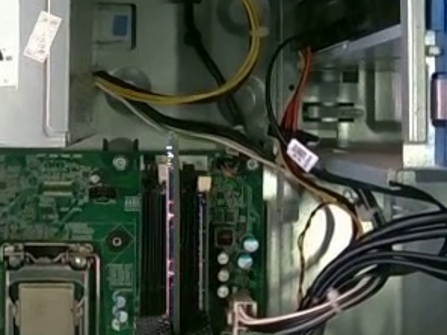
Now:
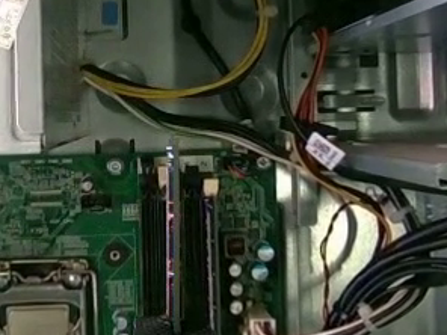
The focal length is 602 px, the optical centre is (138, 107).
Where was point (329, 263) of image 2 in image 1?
[307, 255]
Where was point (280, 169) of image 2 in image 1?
[266, 171]
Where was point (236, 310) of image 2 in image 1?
[222, 293]
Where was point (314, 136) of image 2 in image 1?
[293, 142]
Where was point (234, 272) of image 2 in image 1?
[222, 260]
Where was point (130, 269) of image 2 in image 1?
[130, 254]
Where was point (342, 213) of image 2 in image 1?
[320, 211]
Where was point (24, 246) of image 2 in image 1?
[37, 230]
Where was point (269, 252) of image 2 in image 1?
[254, 244]
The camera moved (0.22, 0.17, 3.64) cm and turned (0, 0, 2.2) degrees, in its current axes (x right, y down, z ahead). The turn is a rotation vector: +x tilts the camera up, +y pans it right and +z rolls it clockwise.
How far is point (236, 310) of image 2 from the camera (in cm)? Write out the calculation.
Same point in image 1: (222, 293)
Lens distortion: small
Corrected for the turn = (222, 293) rotated by (0, 0, -2.2) degrees = (229, 290)
Parallax in y = 290 - 310 = -20 px
Pixels from centre = 290 - 107 = 183 px
Depth = (focal length * move down - pixels from centre * move ahead) / parallax = (602 * 0.17 - 183 * 3.64) / (-20) = (102.34 - 666.12) / (-20) = -563.78 / (-20) = 28.2 cm
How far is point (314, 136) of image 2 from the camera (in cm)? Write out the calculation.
Same point in image 1: (293, 142)
Lens distortion: small
Corrected for the turn = (293, 142) rotated by (0, 0, -2.2) degrees = (294, 136)
Parallax in x = 294 - 314 = -20 px
Pixels from centre = 294 - 138 = 156 px
Depth = (focal length * move right - pixels from centre * move ahead) / parallax = (602 * 0.22 - 156 * 3.64) / (-20) = (132.44 - 567.84) / (-20) = -435.4 / (-20) = 21.8 cm
